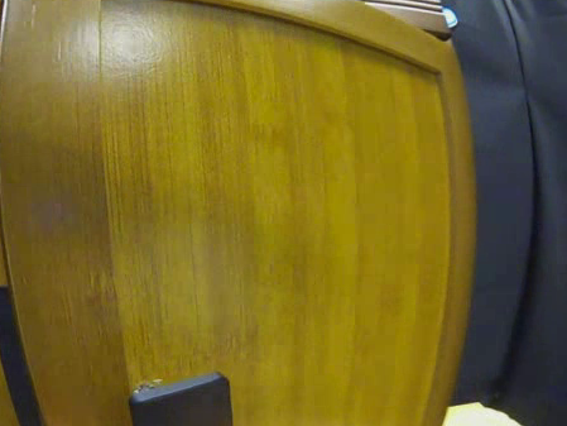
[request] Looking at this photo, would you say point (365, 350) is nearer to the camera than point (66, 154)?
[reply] No.
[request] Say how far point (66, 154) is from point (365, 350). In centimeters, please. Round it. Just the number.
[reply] 14
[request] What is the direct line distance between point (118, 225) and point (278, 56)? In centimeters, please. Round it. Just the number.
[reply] 9
